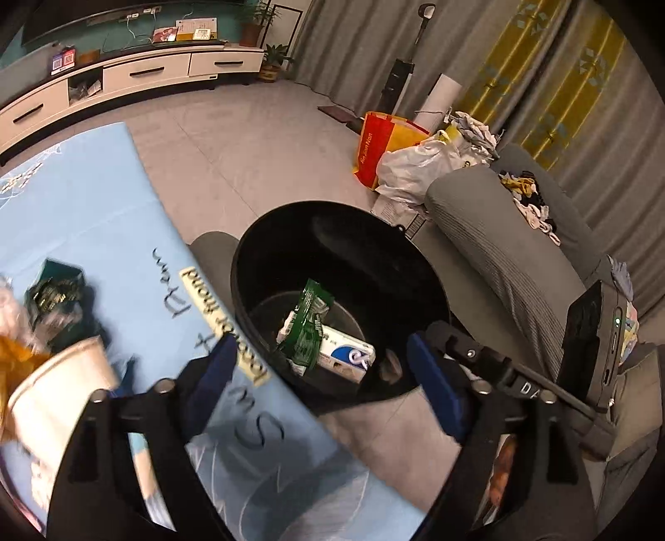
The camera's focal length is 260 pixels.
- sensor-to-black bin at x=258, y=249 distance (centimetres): 25.1
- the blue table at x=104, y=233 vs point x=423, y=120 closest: blue table at x=104, y=233
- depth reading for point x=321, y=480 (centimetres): 13.1
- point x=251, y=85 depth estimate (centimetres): 163.6
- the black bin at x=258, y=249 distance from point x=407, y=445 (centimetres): 63.5
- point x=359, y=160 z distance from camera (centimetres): 113.6
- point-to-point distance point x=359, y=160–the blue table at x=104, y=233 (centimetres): 114.0
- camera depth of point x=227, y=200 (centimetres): 82.5
